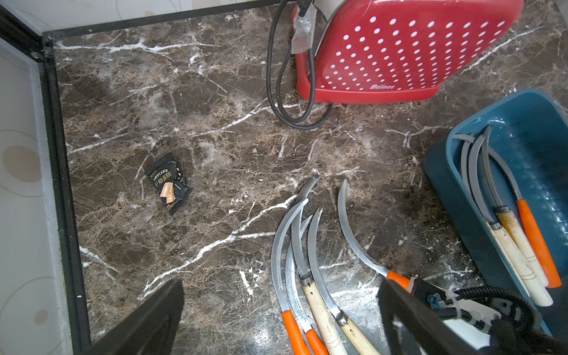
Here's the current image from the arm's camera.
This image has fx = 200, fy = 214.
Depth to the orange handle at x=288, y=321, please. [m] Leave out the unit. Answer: 0.306
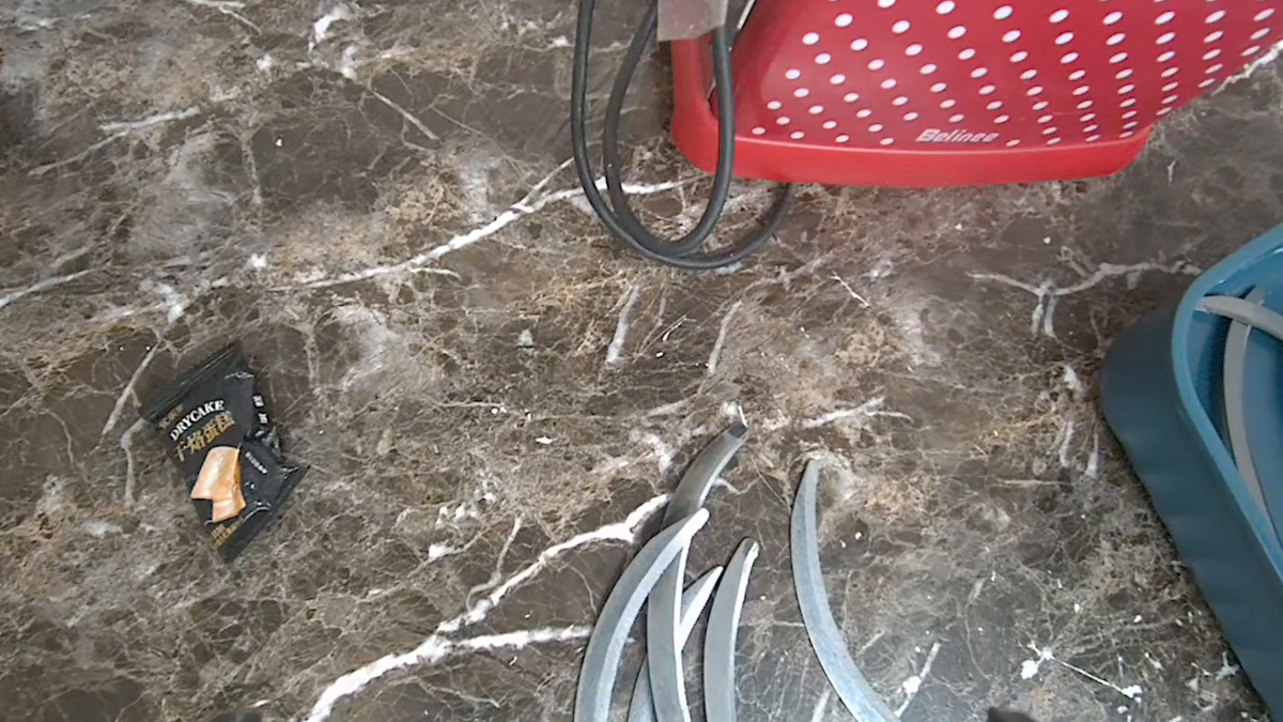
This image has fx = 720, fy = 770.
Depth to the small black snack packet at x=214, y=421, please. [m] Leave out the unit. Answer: 0.322
